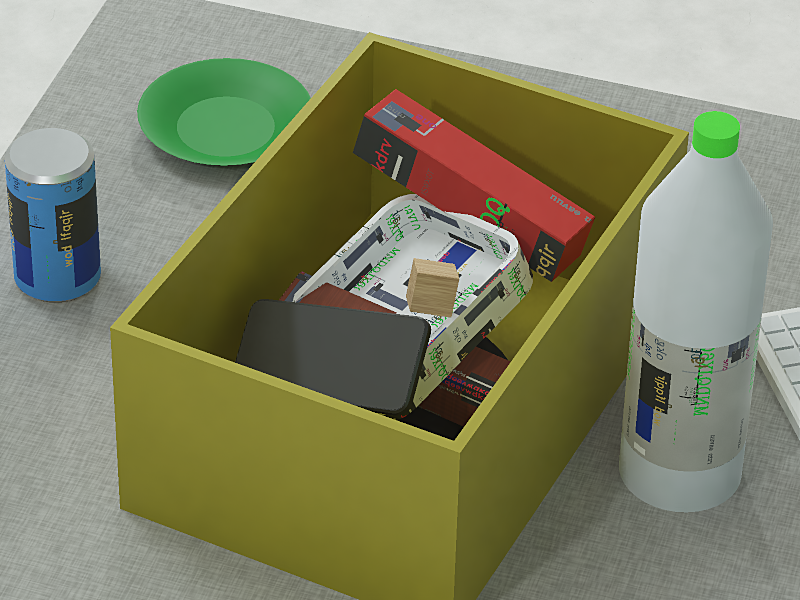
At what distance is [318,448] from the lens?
2.080 meters

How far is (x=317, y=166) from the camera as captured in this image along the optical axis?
233.1cm

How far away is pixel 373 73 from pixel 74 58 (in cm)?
34.8

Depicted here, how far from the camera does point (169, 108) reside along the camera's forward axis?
2551mm

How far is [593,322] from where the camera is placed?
7.238ft

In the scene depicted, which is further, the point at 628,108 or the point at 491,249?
the point at 628,108

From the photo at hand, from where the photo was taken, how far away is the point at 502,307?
2.211 metres

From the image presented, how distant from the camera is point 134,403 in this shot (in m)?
2.140

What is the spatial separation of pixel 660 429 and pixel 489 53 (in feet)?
5.964

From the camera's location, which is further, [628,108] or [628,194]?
[628,108]

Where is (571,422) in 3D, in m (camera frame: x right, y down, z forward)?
(0.122, 0.087, 2.235)

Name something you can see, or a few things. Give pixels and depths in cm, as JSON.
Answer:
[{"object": "bottle", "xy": [695, 326], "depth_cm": 211.0}, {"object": "cube", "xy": [432, 287], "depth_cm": 217.5}]

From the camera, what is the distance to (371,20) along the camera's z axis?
4.000 metres

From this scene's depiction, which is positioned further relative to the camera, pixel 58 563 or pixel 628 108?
pixel 628 108

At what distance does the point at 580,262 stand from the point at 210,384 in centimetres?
40.8

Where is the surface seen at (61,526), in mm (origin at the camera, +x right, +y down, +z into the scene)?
(-237, 158, 2202)

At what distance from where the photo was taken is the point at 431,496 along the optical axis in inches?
80.97

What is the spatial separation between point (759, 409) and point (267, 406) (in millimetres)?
418
